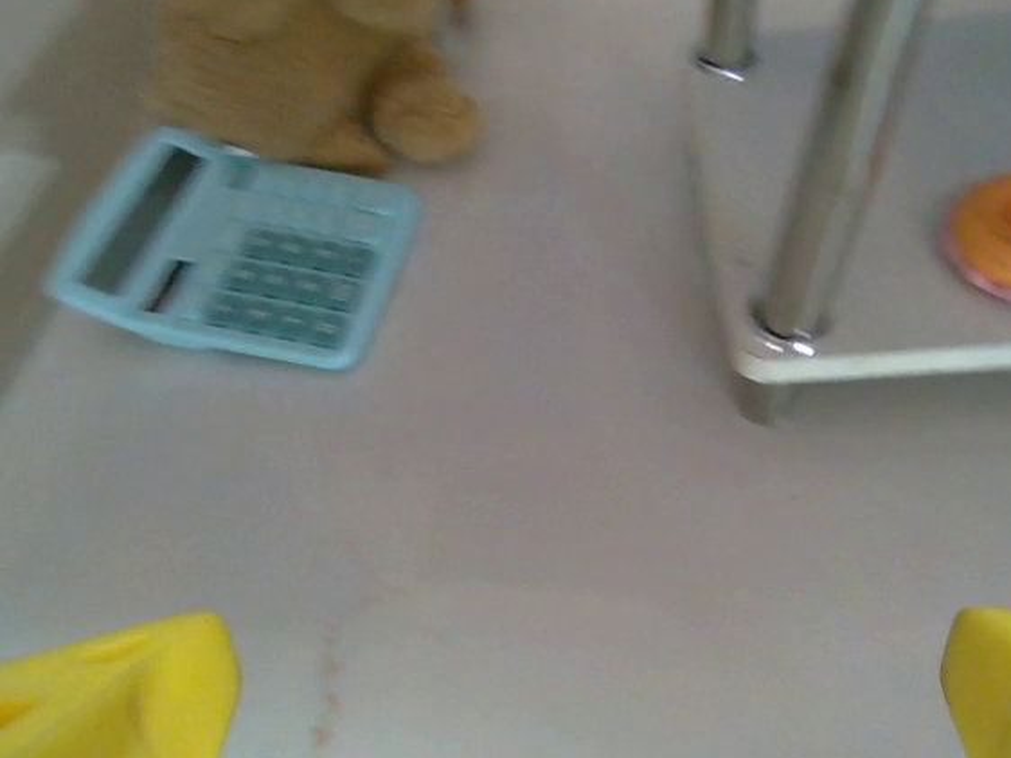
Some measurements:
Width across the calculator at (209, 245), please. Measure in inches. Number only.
6.1
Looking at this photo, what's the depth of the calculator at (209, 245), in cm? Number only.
35.5
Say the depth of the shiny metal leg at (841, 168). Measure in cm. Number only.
19.1
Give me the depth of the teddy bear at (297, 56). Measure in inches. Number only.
13.6
